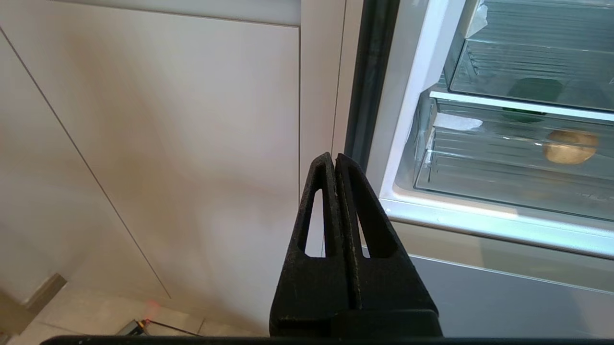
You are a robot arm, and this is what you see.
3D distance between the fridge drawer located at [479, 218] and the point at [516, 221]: 6 cm
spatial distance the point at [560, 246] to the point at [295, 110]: 46 cm
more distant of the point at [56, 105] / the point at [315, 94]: the point at [56, 105]
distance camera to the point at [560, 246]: 47 cm
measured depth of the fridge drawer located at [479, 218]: 48 cm
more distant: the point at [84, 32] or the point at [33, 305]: the point at [33, 305]
